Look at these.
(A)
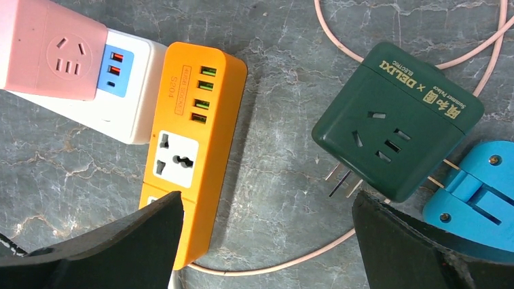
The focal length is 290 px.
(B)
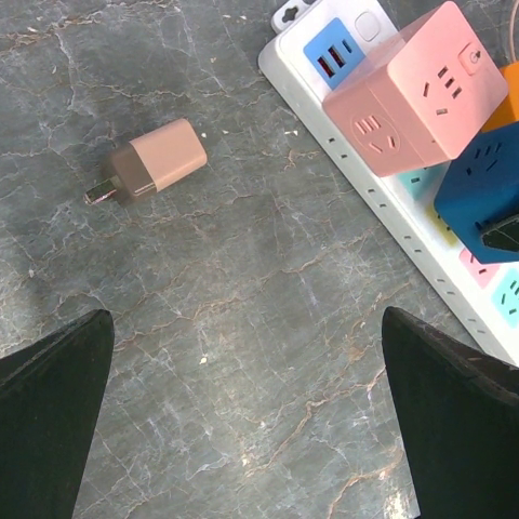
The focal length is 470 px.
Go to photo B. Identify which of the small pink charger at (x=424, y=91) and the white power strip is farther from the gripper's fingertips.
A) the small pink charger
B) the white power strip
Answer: B) the white power strip
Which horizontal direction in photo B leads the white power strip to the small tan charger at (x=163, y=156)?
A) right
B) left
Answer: B) left
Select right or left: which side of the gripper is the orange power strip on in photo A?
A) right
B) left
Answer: B) left
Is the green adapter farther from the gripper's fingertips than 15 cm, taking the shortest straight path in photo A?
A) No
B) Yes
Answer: A) No
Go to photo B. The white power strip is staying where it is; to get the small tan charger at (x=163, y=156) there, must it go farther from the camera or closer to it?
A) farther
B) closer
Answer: A) farther
